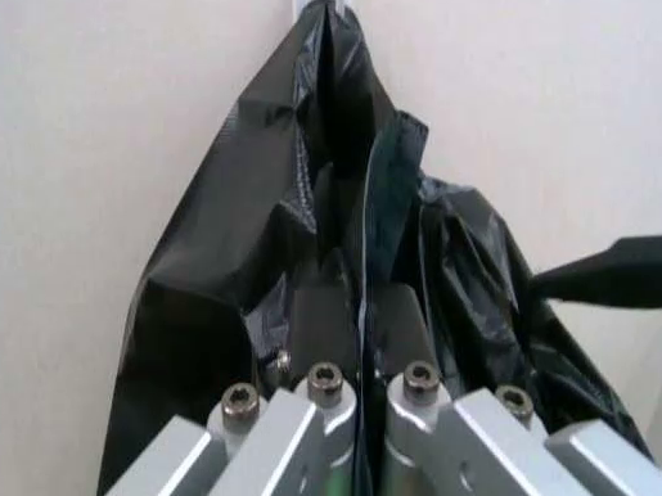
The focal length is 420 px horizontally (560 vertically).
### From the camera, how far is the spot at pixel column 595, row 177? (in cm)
Estimated at 52.4 cm.

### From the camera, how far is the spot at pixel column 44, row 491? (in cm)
Estimated at 32.1 cm.

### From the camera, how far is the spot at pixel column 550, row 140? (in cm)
Estimated at 48.7 cm.

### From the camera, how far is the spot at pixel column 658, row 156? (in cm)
Estimated at 56.3 cm.

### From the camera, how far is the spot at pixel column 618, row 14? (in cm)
Estimated at 50.2 cm.

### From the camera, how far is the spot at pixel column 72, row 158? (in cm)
Estimated at 30.1 cm.

